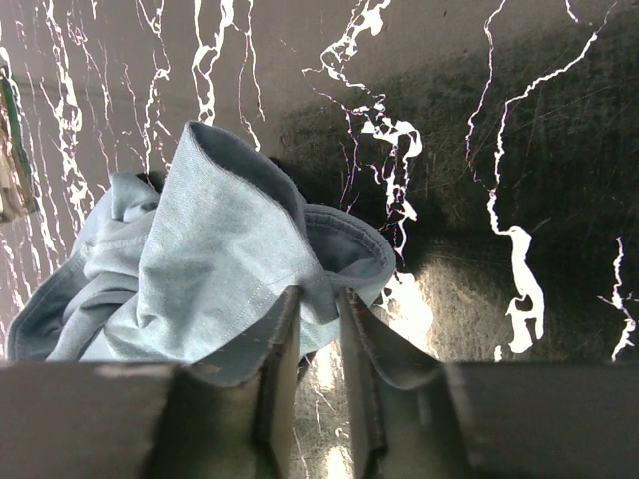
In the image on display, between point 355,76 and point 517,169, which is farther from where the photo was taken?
point 355,76

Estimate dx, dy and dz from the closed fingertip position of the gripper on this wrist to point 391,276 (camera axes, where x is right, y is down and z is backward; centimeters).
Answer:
(3.3, -0.4, -3.1)

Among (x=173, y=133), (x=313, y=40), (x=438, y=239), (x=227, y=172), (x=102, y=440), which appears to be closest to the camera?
(x=102, y=440)

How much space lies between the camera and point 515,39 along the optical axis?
0.141 metres

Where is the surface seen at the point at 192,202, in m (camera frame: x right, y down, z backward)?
(-0.051, -0.016, -0.152)

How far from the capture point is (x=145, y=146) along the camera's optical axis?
0.969 feet

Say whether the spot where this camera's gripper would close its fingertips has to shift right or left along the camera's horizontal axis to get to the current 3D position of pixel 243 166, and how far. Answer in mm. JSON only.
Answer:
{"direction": "left", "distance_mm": 30}

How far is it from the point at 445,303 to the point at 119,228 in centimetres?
22.8

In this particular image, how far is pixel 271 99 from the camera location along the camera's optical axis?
8.44 inches

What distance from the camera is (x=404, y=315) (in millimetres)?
188

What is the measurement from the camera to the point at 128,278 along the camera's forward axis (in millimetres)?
233

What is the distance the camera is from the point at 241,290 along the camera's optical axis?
187 mm

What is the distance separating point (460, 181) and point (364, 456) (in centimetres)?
12.5

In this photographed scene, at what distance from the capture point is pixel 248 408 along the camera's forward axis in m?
0.048

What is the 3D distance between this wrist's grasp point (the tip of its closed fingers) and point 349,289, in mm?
15

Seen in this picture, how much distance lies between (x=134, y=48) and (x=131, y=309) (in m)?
0.197

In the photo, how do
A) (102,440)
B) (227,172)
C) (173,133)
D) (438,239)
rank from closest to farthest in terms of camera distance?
(102,440)
(227,172)
(438,239)
(173,133)

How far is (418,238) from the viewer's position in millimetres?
177

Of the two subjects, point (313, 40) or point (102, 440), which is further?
point (313, 40)

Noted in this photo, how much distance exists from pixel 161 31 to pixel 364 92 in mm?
169

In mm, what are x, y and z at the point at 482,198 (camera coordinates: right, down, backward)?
(64, -18, -157)

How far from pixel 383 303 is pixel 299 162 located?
87 millimetres

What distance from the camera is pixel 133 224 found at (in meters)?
0.258

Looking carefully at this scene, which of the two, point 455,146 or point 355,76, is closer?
point 455,146

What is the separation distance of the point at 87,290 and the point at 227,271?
120 millimetres

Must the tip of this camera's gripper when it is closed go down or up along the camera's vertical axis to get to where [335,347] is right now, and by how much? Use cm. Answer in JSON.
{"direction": "down", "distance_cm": 3.8}

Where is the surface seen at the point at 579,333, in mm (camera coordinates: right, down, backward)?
(96, 34, -145)
